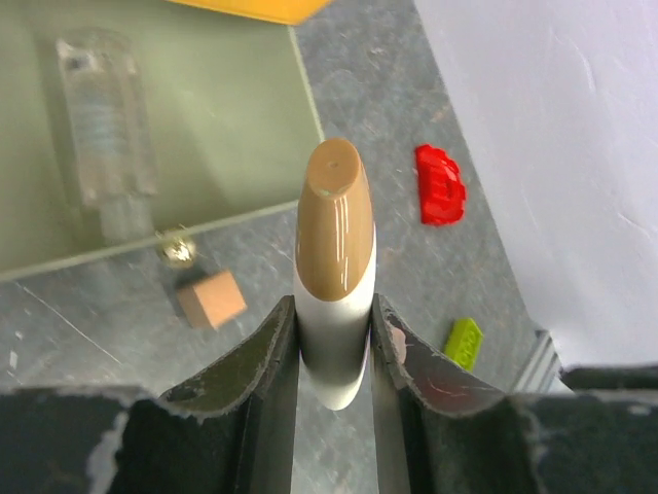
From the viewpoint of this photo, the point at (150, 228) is 263 mm away.
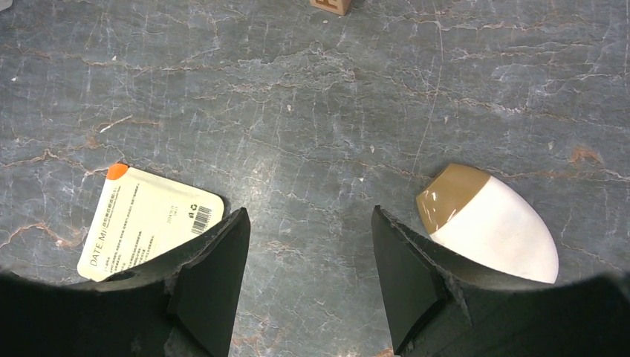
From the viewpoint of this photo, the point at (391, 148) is 240 mm away.
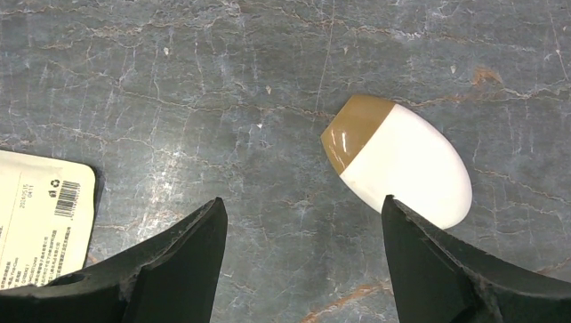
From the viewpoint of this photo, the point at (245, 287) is 244 mm away.
